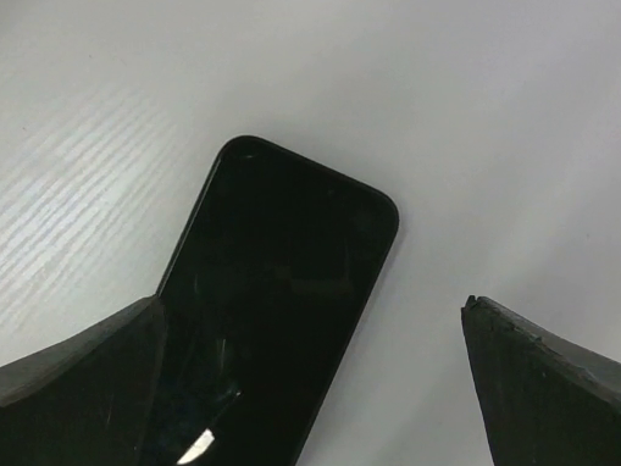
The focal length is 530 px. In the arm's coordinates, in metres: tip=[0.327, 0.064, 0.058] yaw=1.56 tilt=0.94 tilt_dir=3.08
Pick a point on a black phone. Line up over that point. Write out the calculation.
Black phone: at (290, 228)
Spot straight below the gripper: (306, 299)
Offset right in the image: about -0.005 m
Offset up in the image: about 0.026 m
Image right, in the arm's axes = (cos(yaw), sin(yaw)) = (cos(1.56), sin(1.56)) = (0.011, 1.000)
Image up, in the arm's axes = (-sin(yaw), cos(yaw)) = (-1.000, 0.011)
Move = offset right * image right + offset up * image up = -0.005 * (0.011, 1.000) + 0.026 * (-1.000, 0.011) = (-0.026, -0.005) m
New position = tip + move = (0.327, 0.064) + (-0.026, -0.005) = (0.301, 0.059) m
Distance to move = sqrt((-0.026)^2 + (-0.005)^2) = 0.026 m
Lined up before moving (within 0.02 m)? 0.026 >= 0.02, so no
